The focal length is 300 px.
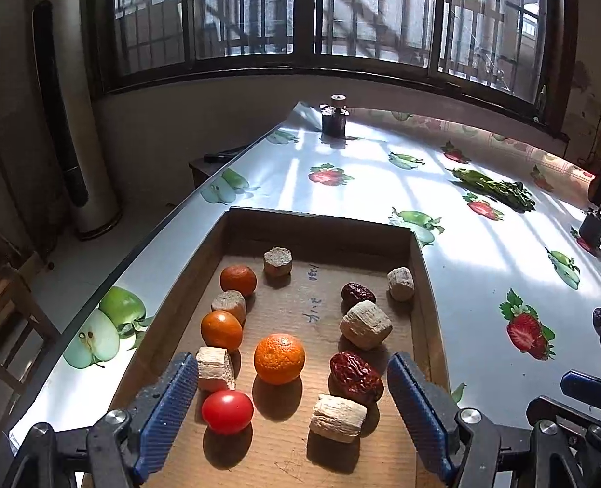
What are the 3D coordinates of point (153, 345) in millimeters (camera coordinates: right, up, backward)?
(-108, -72, -188)

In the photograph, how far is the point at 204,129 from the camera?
4.740 feet

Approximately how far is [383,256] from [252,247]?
0.142 meters

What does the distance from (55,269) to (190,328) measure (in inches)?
71.59

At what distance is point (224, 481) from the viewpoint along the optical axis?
0.134 metres

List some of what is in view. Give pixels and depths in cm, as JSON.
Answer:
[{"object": "tomato", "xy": [227, 411], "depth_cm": 15.2}]

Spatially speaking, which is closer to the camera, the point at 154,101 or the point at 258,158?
the point at 258,158

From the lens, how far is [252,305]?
0.827 ft

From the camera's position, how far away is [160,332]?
0.199 metres

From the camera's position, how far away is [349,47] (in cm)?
121.0

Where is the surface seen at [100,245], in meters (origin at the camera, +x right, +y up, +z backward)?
(-1.240, 0.021, -1.540)

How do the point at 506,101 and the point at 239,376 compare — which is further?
the point at 506,101

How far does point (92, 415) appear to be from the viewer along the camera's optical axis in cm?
15.2

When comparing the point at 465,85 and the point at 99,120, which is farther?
the point at 99,120

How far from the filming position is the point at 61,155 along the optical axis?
1.237 meters

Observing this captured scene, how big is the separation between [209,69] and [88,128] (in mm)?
798

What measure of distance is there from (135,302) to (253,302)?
11.2cm

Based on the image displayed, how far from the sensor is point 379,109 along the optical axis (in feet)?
3.971
